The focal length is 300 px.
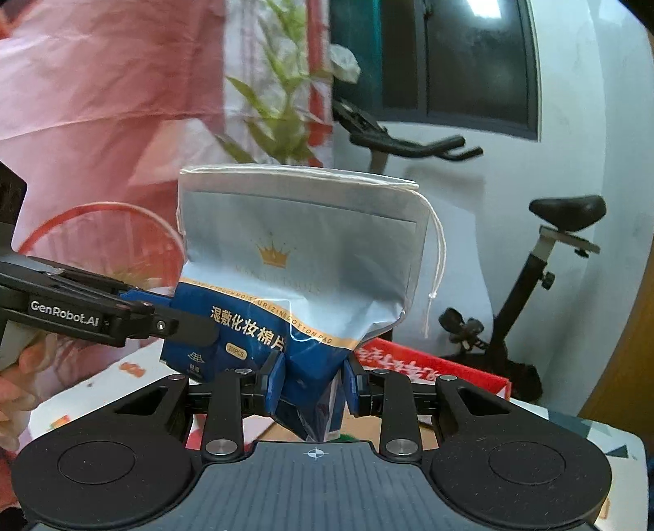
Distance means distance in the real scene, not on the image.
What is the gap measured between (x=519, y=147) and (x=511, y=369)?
86.7 cm

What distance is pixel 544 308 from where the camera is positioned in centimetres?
98.1

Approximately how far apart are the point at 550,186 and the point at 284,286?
1135 millimetres

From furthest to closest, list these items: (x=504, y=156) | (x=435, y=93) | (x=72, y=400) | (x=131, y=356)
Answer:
(x=435, y=93)
(x=504, y=156)
(x=131, y=356)
(x=72, y=400)

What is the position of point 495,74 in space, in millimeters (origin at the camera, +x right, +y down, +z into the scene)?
(697, -798, 940)

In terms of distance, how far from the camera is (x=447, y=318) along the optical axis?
78.6cm

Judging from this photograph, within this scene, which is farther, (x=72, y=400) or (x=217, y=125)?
(x=217, y=125)

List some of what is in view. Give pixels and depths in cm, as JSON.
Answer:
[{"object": "red box", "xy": [429, 368], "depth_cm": 38.3}]

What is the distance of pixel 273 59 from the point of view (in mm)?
609

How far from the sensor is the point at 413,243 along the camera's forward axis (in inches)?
4.42

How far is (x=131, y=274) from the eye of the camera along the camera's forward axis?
0.494 m

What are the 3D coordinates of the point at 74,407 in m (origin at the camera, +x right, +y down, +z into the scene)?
(-0.446, 0.243, 0.361)

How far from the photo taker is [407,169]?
1173mm

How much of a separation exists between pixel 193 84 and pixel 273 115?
0.231m

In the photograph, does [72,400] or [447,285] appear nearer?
[72,400]

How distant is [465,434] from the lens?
2.17 inches

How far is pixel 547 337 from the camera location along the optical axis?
3.246 ft

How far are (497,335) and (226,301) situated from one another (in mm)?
952
